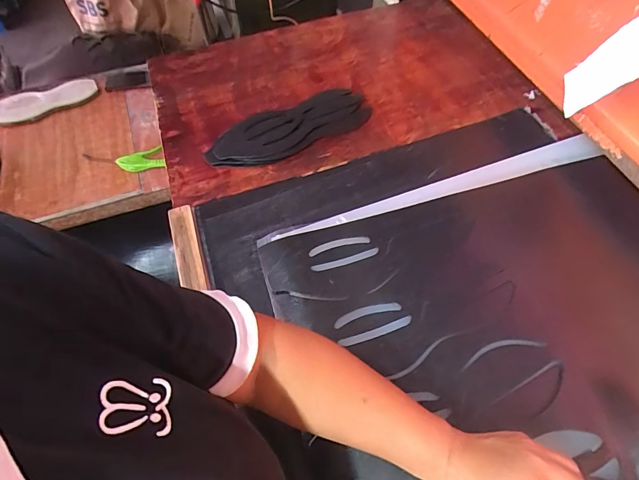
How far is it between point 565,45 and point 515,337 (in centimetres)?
42.4

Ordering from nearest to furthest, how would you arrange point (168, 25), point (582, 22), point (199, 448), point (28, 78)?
1. point (199, 448)
2. point (582, 22)
3. point (28, 78)
4. point (168, 25)

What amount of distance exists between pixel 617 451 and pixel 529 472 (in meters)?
0.141

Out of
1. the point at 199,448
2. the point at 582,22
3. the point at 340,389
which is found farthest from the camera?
the point at 582,22

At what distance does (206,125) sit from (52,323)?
0.579 meters

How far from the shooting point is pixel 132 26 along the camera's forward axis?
2126mm

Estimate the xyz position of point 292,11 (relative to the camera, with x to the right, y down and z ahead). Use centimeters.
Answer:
(-12.6, -108.2, 184.5)

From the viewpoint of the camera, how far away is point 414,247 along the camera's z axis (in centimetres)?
51.3

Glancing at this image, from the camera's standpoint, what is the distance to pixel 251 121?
2.183 ft

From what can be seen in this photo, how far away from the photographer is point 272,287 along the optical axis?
49.4cm

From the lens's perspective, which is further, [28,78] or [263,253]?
[28,78]

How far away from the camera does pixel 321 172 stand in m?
0.624

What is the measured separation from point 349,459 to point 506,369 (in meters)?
0.195

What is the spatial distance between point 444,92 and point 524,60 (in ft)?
0.442

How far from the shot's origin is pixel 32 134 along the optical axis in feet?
3.331

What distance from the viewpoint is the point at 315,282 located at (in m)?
0.490

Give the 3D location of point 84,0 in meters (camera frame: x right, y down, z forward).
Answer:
(-1.193, -1.212, 1.970)

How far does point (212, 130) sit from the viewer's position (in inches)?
27.06

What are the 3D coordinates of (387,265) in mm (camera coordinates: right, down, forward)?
(88, 33, 500)

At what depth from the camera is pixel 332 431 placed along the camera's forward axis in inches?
12.98

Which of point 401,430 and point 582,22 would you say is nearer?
point 401,430

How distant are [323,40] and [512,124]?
0.425 metres

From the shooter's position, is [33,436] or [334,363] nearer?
[33,436]
